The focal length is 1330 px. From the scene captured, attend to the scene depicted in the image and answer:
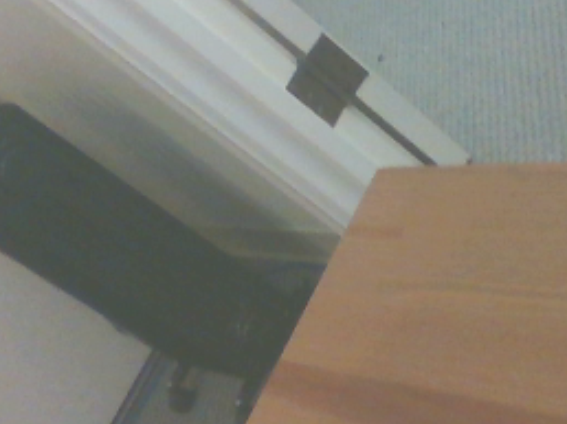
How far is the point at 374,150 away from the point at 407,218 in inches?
51.16

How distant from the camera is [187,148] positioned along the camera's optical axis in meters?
2.13

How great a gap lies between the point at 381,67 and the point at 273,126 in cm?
61.0

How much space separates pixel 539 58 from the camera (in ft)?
6.97

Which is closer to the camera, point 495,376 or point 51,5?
point 495,376

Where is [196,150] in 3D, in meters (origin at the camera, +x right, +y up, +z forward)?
(-0.138, 0.098, 2.124)

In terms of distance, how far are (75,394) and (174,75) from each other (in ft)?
2.73

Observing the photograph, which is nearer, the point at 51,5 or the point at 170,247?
the point at 51,5

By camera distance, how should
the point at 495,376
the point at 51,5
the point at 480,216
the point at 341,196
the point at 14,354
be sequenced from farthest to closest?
the point at 14,354, the point at 341,196, the point at 51,5, the point at 480,216, the point at 495,376

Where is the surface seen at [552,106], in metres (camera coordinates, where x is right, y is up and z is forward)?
(0.415, 0.162, 2.022)

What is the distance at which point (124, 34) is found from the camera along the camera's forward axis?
1.84 metres

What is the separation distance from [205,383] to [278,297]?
304 millimetres

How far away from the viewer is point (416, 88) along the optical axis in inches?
93.61

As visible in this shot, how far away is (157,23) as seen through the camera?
1840 millimetres

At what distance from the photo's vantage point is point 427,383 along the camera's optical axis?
2.185 feet

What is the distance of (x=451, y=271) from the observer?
27.58 inches

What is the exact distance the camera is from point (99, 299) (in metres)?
2.13

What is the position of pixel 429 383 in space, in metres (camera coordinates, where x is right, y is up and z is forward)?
(0.073, -0.085, 0.664)

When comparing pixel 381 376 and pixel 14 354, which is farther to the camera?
pixel 14 354

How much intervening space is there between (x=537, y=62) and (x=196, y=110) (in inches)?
22.85

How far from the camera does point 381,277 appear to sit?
747 millimetres

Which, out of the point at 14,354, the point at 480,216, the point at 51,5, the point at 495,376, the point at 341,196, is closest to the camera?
the point at 495,376

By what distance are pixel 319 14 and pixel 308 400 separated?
2211mm
